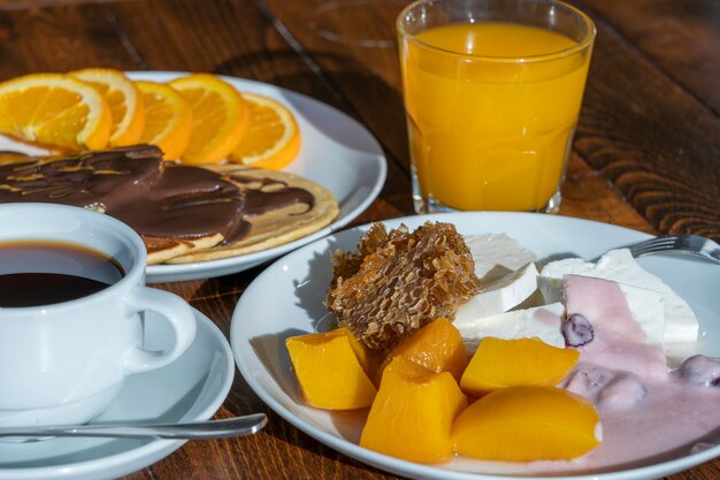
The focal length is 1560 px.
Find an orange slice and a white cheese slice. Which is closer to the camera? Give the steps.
Orange slice: at (213, 117), depth ≈ 78.7 cm
White cheese slice: at (628, 276), depth ≈ 63.0 cm
Compare the depths: 63.0 < 78.7
Closer to the camera: white cheese slice
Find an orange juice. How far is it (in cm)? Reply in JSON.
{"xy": [490, 112], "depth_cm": 71.1}
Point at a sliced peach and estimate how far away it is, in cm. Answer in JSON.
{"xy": [527, 425], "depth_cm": 53.9}
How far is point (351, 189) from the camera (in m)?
0.75
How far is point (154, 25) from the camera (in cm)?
96.0
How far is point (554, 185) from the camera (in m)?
0.75
